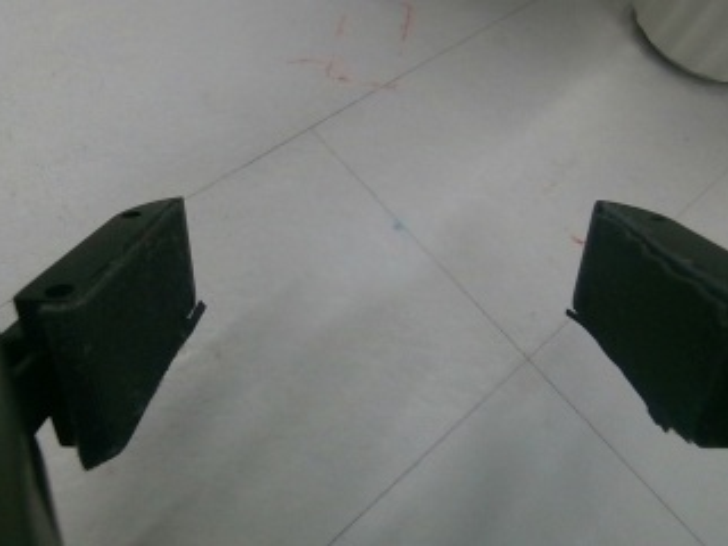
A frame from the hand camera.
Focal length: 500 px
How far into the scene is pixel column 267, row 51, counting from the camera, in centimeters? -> 16.4 cm
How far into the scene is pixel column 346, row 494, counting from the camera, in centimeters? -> 10.9 cm
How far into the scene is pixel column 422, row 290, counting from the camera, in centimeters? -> 13.3 cm
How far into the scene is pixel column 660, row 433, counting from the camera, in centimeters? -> 12.3 cm
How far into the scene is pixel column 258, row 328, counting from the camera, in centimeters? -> 12.3 cm
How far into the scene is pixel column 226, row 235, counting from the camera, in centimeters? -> 13.3 cm
